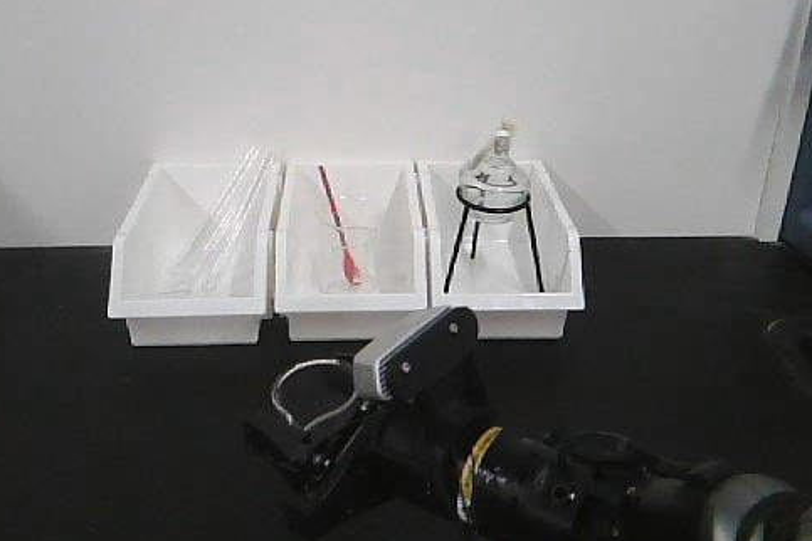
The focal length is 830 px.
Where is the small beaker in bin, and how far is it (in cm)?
(363, 244), 99.3 cm
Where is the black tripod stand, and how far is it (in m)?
(528, 200), 0.968 m
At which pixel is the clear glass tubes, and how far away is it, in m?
(216, 271), 0.966 m
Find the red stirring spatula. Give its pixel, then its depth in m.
(353, 274), 0.954 m
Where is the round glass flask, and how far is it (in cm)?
(495, 187), 91.5 cm
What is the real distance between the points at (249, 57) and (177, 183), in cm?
17.9
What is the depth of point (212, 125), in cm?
98.7
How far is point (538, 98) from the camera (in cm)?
98.8
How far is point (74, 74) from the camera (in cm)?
96.4
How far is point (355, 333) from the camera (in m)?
0.861
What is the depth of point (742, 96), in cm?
100.7
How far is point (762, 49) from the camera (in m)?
0.983
